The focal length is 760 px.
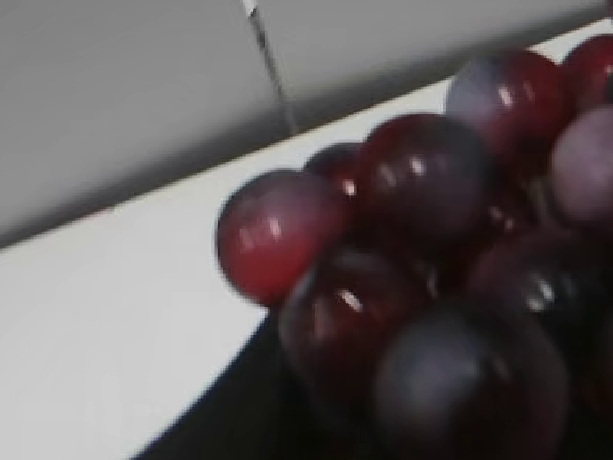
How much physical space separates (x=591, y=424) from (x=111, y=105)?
48.5 cm

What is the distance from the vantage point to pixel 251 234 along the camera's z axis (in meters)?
0.104

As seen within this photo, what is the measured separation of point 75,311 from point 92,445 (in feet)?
0.261

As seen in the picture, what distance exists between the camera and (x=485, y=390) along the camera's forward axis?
0.077 m

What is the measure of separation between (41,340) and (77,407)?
0.158ft

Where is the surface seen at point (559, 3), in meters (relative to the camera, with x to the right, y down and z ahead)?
(0.207, -0.185, 0.601)

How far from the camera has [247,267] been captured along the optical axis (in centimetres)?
10.4

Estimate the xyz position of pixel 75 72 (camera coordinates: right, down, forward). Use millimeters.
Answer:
(-146, -101, 498)

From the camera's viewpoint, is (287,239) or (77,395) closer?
(287,239)

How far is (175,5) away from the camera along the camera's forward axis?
1.570ft

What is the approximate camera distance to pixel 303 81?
1.906 feet

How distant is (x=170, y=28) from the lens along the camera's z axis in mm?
491

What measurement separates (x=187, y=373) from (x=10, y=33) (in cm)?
22.4

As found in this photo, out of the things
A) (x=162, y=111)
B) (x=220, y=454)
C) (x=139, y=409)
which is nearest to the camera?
(x=220, y=454)

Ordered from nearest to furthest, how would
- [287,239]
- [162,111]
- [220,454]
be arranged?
[220,454] → [287,239] → [162,111]

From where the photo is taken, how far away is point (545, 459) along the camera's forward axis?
0.077m

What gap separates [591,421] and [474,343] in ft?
0.057

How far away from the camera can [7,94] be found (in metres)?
0.496

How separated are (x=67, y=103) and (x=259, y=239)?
44.7 cm

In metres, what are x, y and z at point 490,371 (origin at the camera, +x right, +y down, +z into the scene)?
(0.019, 0.014, 0.077)

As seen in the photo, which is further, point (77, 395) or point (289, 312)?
point (77, 395)

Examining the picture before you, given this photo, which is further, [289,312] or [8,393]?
[8,393]

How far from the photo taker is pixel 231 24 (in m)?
0.504
